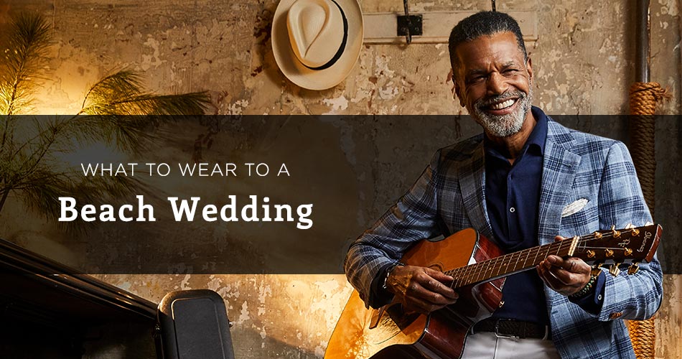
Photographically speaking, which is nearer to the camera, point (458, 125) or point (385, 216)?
point (385, 216)

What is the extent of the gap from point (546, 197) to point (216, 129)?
69.4 inches

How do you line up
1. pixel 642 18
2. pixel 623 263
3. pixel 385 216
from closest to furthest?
pixel 623 263
pixel 385 216
pixel 642 18

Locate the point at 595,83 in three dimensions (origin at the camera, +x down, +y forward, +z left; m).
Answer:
(-0.40, 2.82, -1.07)

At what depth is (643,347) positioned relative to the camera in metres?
2.54

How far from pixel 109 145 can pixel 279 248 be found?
0.90m

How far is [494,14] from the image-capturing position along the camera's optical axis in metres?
1.78

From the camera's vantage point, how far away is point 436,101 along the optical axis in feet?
9.49

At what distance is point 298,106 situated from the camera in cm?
295

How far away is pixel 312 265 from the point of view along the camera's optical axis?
2.90 m

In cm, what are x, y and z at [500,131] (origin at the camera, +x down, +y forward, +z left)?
(-12, 169, -40)

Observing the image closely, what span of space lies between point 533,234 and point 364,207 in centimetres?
133

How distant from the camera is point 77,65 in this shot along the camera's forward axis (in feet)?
10.0

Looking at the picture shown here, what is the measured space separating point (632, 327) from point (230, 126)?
6.07 ft

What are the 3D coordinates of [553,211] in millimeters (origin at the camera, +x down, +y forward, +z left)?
(75, 1575, -500)

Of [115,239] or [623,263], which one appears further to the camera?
[115,239]

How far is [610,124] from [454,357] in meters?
1.56

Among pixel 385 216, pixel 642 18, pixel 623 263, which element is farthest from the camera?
pixel 642 18

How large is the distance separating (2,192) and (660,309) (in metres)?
2.84

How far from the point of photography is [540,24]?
2861 millimetres

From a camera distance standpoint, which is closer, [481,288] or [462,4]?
[481,288]

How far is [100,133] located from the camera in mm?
3002

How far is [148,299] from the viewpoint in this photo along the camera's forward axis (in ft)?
9.73
